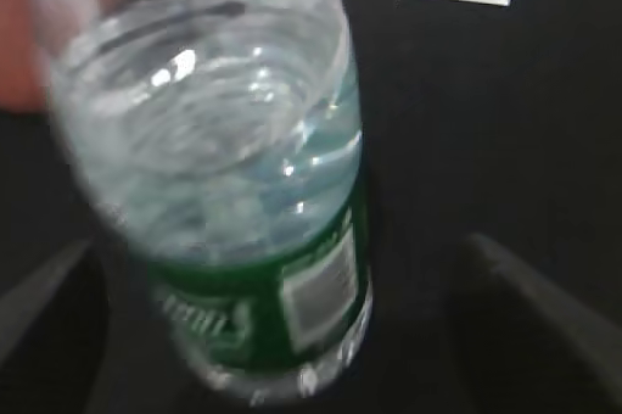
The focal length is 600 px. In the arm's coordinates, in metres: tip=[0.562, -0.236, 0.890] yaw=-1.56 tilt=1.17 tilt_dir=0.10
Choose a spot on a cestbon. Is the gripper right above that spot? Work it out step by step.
Cestbon: pixel (223, 172)
Spot straight below the gripper: (280, 287)
Error right in the image ≈ -0.004 m
Error up in the image ≈ 0.005 m
Image right, in the arm's axes = (cos(yaw), sin(yaw)) = (cos(-1.56), sin(-1.56)) = (0.011, -1.000)
Image up, in the arm's axes = (-sin(yaw), cos(yaw)) = (1.000, 0.011)
Move = error right * image right + error up * image up = -0.004 * (0.011, -1.000) + 0.005 * (1.000, 0.011) = (0.005, 0.004) m
Target = tip + move = (0.562, -0.236) + (0.005, 0.004) = (0.567, -0.232) m
Distance to move = sqrt(0.005^2 + 0.004^2) = 0.006 m
Lined up (within 0.02 m)? 0.006 < 0.02, so yes
